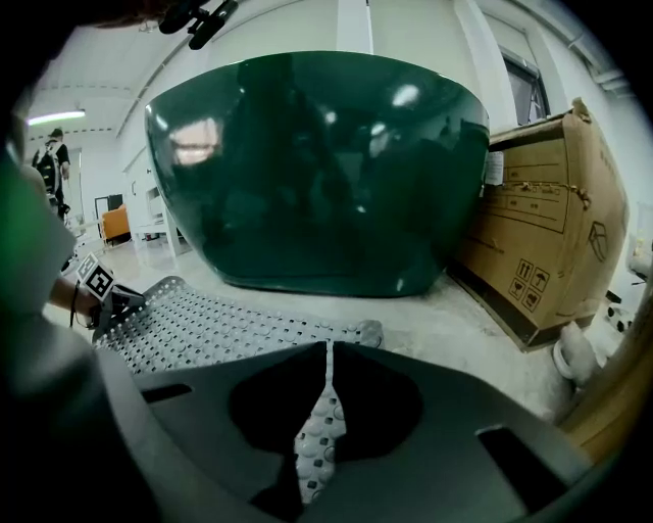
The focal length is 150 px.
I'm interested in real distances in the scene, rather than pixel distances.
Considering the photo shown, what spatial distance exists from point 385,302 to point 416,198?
276mm

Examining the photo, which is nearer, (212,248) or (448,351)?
(448,351)

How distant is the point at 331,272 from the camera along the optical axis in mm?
376

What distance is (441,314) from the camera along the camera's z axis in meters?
0.356

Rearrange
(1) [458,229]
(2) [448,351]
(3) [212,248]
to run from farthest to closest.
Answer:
(3) [212,248]
(1) [458,229]
(2) [448,351]

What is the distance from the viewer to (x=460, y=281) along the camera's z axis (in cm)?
48.4

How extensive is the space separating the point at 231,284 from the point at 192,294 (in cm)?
13.0

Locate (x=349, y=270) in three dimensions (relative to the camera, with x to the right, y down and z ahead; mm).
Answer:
(49, 15, 369)

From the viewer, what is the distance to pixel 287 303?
388 millimetres

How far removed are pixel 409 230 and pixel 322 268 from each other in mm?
213

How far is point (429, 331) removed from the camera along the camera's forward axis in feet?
1.006

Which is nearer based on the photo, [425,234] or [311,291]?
[425,234]

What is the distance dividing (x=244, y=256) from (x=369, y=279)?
32.9 cm

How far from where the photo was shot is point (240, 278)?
0.421m

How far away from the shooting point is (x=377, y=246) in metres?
0.326

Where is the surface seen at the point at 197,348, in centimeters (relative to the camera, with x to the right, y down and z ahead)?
(-26.3, 17.0, 22.9)

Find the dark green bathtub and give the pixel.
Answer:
(316, 173)

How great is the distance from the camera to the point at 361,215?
285mm
